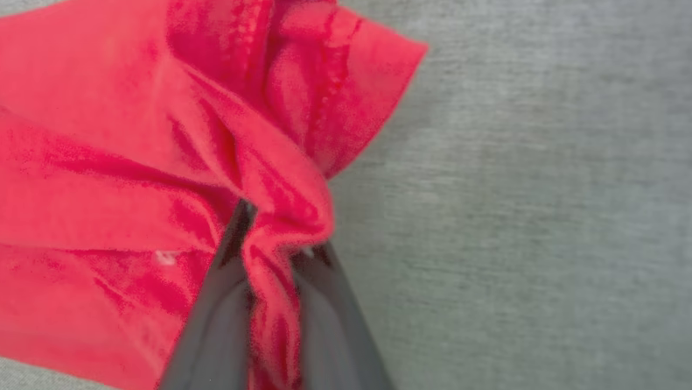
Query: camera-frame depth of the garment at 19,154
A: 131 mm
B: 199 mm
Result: A: 131 mm
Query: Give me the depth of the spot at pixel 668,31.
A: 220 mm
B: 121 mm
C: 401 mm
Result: B: 121 mm
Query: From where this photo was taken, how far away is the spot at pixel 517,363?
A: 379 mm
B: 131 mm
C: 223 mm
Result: B: 131 mm
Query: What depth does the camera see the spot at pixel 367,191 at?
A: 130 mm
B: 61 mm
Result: A: 130 mm
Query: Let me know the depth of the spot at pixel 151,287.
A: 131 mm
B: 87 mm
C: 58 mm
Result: A: 131 mm
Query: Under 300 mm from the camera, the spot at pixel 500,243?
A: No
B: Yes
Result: B: Yes
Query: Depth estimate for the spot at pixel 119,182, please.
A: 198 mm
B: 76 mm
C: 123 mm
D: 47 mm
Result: C: 123 mm
